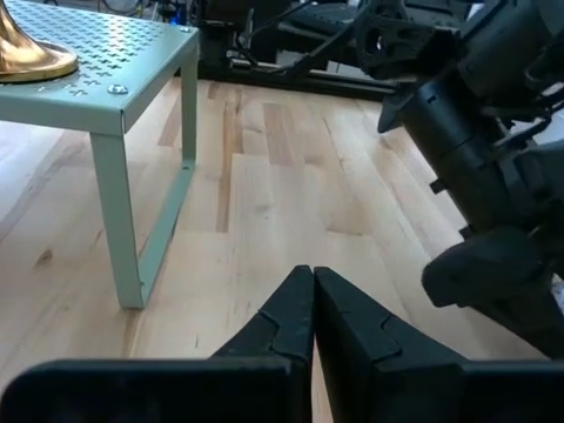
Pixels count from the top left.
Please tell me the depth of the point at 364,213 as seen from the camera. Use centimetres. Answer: Roughly 38.3 cm from the viewpoint.
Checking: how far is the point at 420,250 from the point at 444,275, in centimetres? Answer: Straight line: 11.5 cm.
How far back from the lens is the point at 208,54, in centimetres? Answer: Maybe 62.5 cm.
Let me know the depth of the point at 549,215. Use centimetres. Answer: Somewhere near 22.0 cm.
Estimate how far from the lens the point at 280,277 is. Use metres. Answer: Roughly 0.286 m.
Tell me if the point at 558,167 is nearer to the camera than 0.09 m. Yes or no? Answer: no
